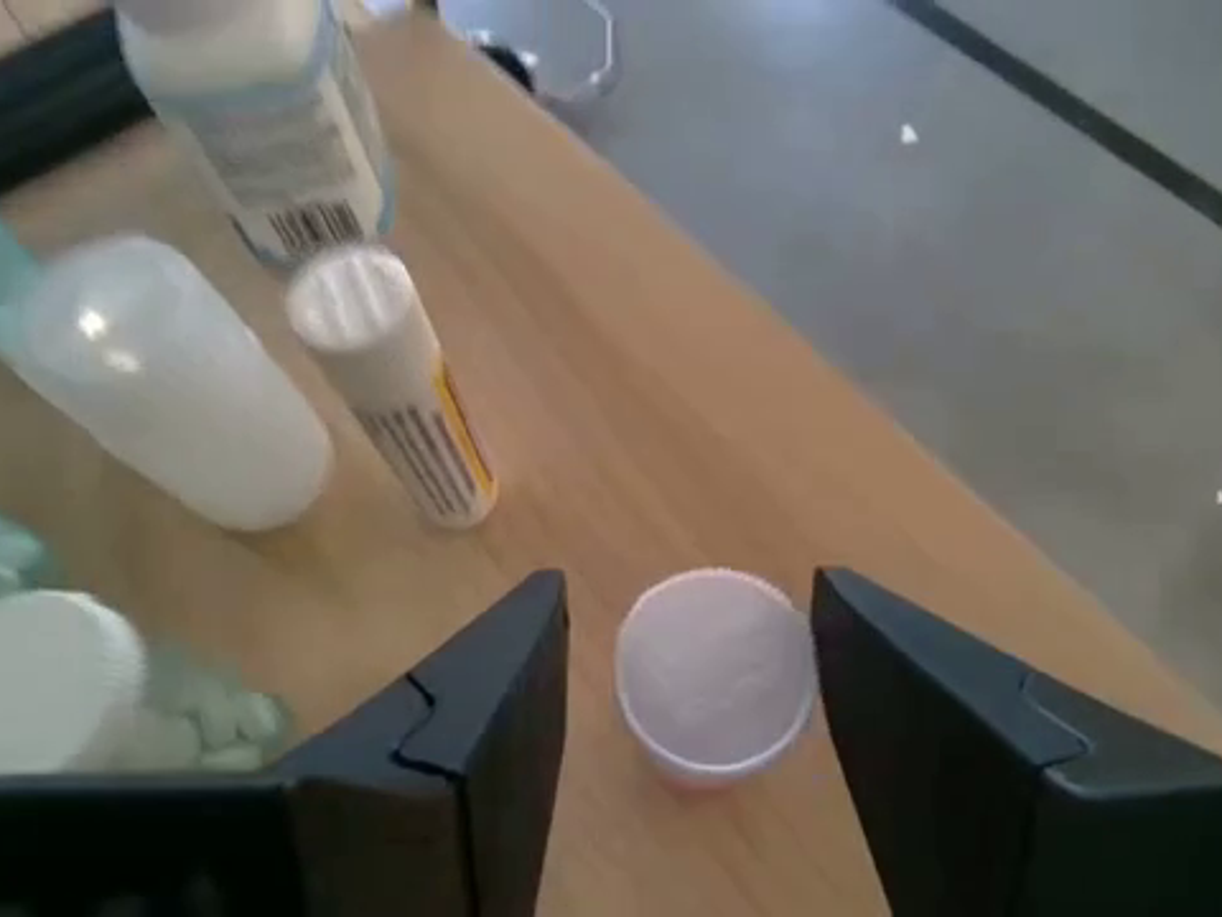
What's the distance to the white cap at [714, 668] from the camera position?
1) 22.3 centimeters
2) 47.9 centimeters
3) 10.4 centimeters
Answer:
3) 10.4 centimeters
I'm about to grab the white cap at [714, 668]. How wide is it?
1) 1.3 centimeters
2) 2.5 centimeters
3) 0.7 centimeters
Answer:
2) 2.5 centimeters
